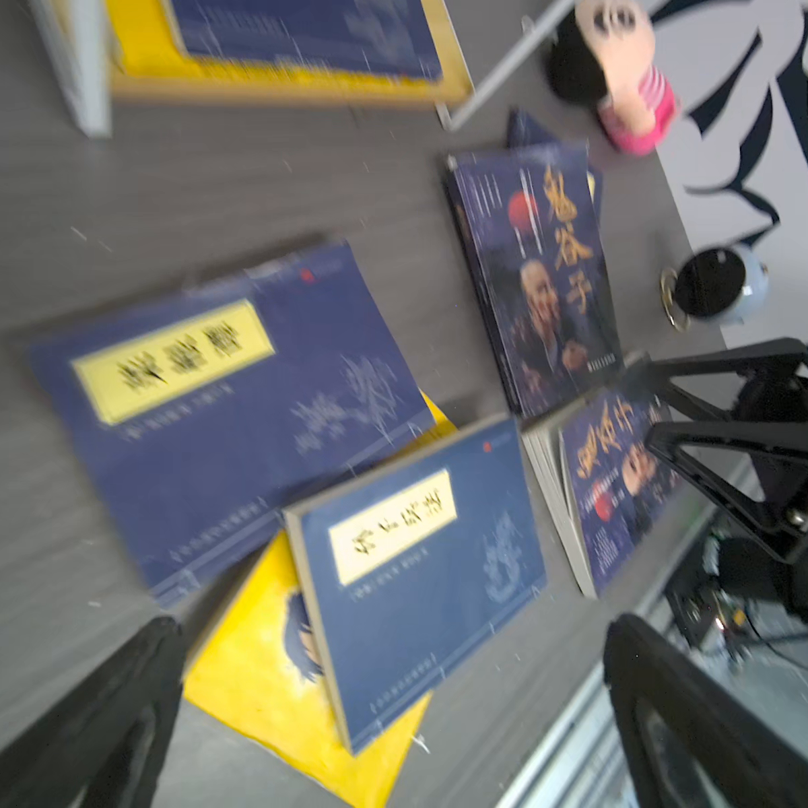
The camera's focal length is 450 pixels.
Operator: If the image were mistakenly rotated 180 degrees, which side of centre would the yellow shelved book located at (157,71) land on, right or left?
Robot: right
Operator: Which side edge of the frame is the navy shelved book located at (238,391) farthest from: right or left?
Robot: right
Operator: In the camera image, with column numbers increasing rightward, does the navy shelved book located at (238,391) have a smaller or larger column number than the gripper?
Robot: smaller
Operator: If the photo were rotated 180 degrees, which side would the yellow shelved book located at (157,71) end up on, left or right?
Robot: right
